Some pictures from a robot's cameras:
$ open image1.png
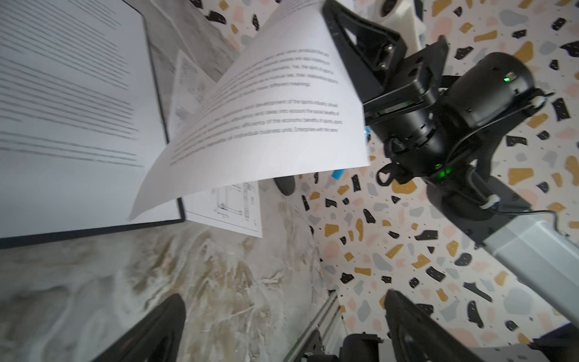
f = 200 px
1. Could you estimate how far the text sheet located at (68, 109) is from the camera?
The camera is 19.5 centimeters from the text sheet located at (68, 109).
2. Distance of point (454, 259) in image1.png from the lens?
Its depth is about 55.8 centimeters.
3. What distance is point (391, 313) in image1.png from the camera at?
About 8.8 centimeters.
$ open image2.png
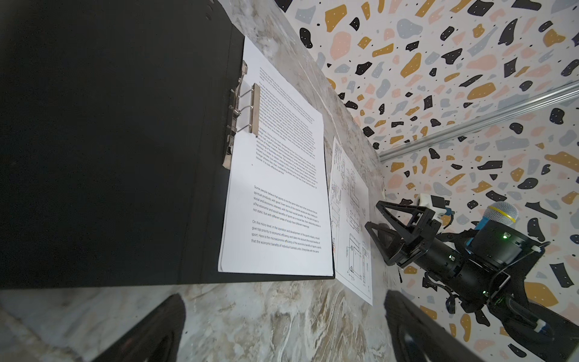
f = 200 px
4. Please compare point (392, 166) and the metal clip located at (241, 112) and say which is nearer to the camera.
That's the metal clip located at (241, 112).
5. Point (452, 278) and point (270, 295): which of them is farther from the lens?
Point (452, 278).
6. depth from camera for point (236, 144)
About 22.8 centimeters from the camera.
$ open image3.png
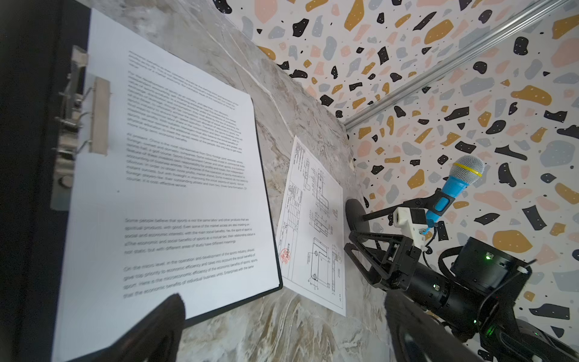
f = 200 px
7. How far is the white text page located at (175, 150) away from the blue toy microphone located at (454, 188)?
Just about 51.9 centimeters.
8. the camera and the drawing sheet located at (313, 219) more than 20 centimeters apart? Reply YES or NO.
YES.
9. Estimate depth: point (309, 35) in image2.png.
Point (309, 35) in image2.png sits about 48.8 centimeters away.
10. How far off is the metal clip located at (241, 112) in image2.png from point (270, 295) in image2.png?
Roughly 20.0 centimeters.
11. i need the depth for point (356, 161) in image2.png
Around 57.3 centimeters.
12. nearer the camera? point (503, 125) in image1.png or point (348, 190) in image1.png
The closer one is point (503, 125) in image1.png.
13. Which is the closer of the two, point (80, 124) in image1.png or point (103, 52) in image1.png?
Point (80, 124) in image1.png is in front.
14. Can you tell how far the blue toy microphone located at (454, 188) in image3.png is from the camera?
Maybe 42.3 centimeters.
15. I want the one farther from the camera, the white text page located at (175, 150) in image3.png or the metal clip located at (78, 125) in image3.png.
Looks like the white text page.
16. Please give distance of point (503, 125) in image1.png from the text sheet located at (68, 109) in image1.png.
Approximately 42.7 centimeters.
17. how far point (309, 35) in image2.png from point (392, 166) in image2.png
58.8 centimeters or so.
